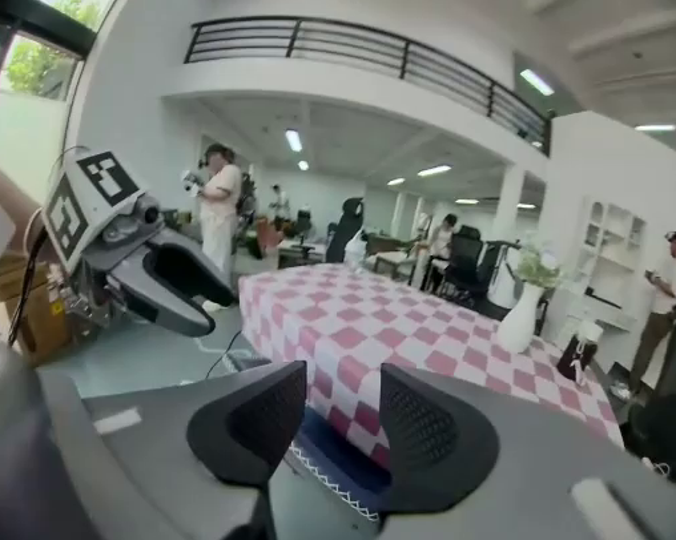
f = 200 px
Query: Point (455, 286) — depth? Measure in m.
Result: Approx. 2.449 m
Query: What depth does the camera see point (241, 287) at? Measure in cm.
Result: Approx. 71.5 cm
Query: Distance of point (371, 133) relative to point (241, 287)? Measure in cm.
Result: Approx. 380.0 cm
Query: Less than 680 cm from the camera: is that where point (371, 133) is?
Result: Yes
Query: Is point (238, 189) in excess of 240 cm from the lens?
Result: No
